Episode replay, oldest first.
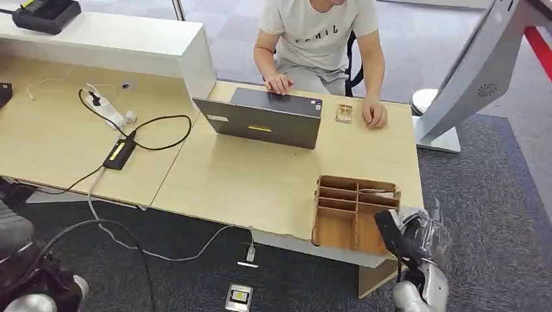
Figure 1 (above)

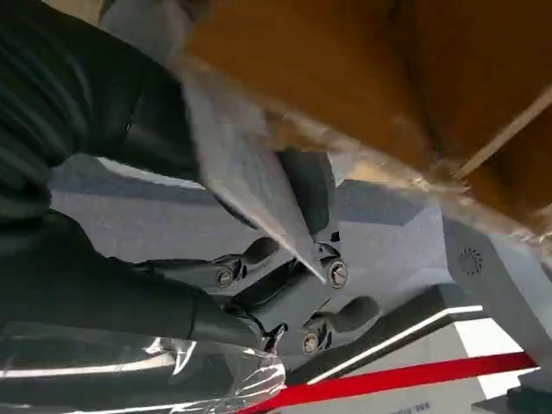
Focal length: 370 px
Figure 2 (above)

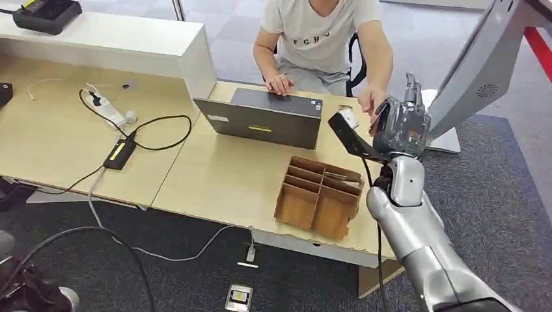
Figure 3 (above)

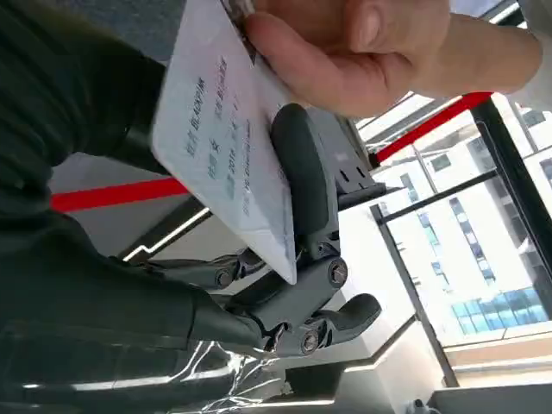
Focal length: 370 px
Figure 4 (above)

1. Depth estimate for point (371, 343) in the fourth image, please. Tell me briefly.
Point (371, 343) in the fourth image sits about 2.97 meters away.
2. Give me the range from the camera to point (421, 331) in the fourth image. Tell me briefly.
About 3.46 meters from the camera.
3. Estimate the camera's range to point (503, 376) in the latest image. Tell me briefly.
Looks like 3.47 meters.
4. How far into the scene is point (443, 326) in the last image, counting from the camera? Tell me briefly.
3.67 meters, roughly.
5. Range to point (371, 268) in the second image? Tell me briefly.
Around 2.41 meters.
